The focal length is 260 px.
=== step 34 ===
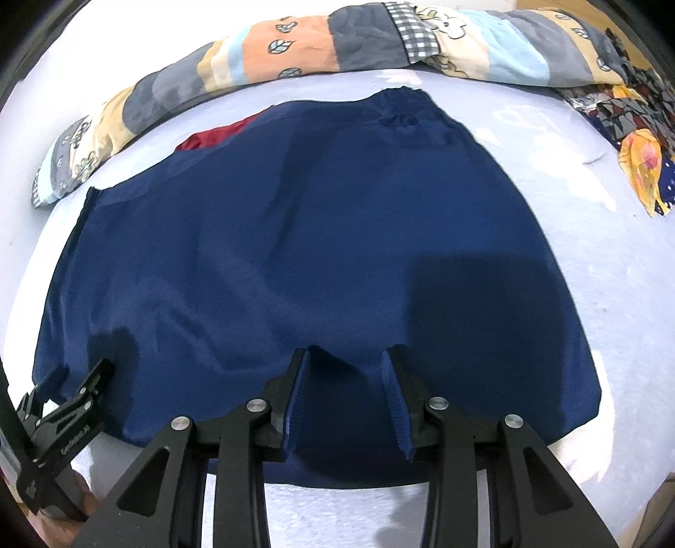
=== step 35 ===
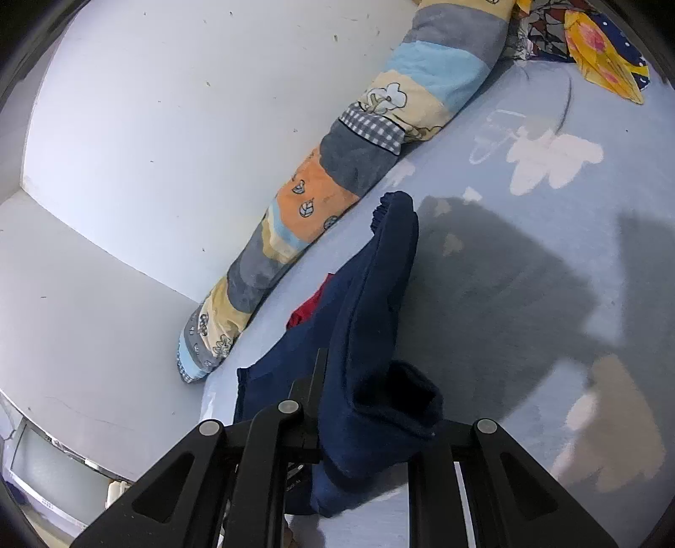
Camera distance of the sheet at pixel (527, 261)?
about 18.6 centimetres
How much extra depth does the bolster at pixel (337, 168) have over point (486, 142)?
about 23.3 centimetres
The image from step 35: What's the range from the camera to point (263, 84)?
about 76.2 centimetres
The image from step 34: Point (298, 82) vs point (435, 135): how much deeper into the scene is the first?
about 16.3 centimetres
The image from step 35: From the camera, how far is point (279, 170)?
about 101.4 centimetres
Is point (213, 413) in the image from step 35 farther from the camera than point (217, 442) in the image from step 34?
yes
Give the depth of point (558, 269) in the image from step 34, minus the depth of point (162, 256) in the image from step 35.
-106.3 centimetres
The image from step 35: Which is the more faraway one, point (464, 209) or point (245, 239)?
point (245, 239)
